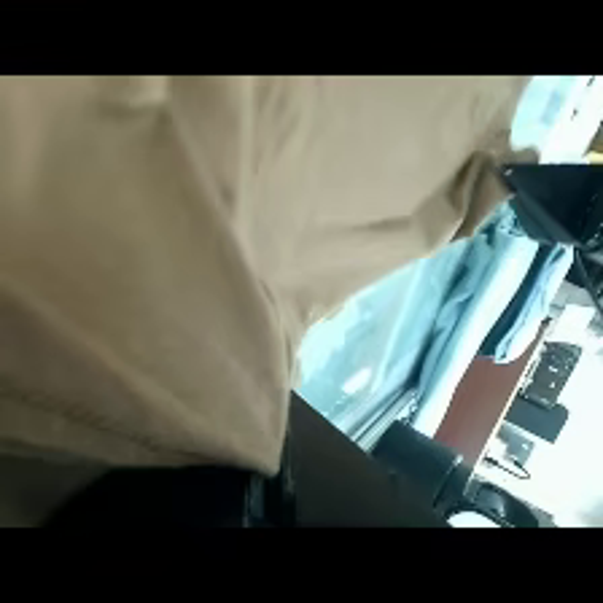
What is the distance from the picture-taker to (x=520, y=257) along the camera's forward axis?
2.184 feet

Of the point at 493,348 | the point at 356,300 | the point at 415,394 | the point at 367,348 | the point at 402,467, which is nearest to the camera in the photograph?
the point at 356,300

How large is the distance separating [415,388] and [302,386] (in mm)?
347

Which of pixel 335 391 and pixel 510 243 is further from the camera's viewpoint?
pixel 510 243

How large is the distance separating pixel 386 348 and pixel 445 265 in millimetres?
108

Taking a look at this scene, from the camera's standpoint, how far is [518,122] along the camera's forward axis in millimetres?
572

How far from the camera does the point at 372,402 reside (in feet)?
1.968

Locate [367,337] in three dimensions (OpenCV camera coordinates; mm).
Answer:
(63, 19, 473)

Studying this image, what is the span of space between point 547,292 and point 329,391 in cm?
78.5

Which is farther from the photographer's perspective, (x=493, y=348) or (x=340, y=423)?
(x=493, y=348)

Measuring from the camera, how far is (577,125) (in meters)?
0.929

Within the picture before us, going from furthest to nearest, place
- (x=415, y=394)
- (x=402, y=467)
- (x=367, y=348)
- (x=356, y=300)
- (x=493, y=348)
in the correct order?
1. (x=493, y=348)
2. (x=415, y=394)
3. (x=402, y=467)
4. (x=367, y=348)
5. (x=356, y=300)

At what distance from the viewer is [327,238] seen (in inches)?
12.34

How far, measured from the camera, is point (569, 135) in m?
0.913

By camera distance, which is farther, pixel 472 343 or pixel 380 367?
pixel 472 343

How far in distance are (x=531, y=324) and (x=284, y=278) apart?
0.948 m

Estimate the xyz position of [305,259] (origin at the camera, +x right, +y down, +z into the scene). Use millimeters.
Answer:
(11, -24, 302)

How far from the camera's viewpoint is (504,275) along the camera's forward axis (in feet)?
2.167

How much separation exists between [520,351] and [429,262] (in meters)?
0.722

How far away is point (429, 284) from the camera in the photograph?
570 millimetres

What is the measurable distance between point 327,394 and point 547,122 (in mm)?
451

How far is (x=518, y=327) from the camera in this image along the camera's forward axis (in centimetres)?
109.8

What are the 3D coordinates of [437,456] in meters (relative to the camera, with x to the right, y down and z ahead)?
(0.143, 0.132, 0.591)
